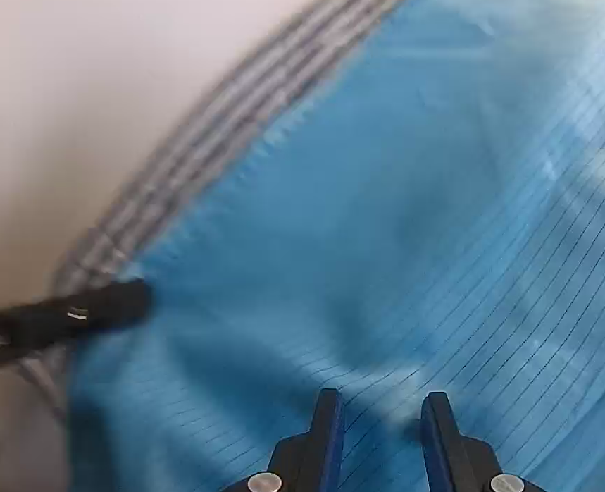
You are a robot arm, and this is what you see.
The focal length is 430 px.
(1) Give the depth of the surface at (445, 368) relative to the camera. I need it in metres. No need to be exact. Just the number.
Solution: 0.14
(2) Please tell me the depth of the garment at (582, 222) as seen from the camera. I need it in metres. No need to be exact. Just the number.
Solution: 0.14
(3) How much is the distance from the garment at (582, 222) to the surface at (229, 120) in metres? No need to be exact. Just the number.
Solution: 0.27
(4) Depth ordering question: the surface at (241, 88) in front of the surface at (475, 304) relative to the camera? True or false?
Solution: false
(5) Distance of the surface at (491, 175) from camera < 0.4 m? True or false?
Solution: true
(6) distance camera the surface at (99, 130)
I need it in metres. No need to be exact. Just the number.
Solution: 0.38
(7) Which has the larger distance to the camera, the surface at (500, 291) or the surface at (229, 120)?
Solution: surface at (229, 120)
